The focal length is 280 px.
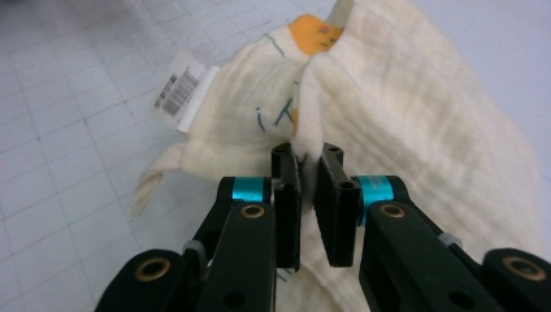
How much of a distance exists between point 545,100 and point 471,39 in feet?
0.223

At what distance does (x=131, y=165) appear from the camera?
0.151 meters

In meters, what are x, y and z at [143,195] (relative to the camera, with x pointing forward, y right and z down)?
(0.143, -0.067, 0.020)

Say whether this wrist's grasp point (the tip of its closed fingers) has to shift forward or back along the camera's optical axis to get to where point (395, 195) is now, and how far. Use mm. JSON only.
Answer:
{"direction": "back", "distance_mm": 33}

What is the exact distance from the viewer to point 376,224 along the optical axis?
6.6 cm

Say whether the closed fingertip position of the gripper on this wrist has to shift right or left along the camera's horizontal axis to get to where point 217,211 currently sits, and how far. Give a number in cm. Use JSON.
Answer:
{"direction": "left", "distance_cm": 2.4}

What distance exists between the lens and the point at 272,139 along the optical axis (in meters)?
0.114

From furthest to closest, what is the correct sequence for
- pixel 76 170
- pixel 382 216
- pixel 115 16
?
pixel 115 16 > pixel 76 170 > pixel 382 216

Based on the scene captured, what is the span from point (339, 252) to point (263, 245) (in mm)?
31

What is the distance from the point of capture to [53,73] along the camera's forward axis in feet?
0.590

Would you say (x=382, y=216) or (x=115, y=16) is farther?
(x=115, y=16)

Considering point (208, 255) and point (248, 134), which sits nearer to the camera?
point (208, 255)

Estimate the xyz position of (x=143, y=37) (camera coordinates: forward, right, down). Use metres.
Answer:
(0.200, -0.094, -0.085)

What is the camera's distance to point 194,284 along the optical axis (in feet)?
0.186

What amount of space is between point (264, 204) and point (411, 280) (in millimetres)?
36

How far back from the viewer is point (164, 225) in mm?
137

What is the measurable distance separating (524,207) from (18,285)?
24.6 centimetres

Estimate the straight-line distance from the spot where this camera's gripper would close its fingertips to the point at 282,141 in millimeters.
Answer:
14

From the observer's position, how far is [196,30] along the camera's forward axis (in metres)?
0.207

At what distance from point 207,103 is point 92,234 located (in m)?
0.083

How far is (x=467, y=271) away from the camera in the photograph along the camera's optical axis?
0.051m

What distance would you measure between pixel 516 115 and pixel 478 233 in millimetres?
109

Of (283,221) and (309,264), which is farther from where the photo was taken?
(309,264)

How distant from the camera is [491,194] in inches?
5.19

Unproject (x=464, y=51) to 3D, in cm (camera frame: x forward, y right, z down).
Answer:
(21.3, 14.4, -7.9)

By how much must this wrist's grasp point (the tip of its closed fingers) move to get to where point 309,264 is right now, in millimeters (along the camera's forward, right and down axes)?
(12, 6, 41)

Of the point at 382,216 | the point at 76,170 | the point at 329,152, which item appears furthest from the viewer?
the point at 76,170
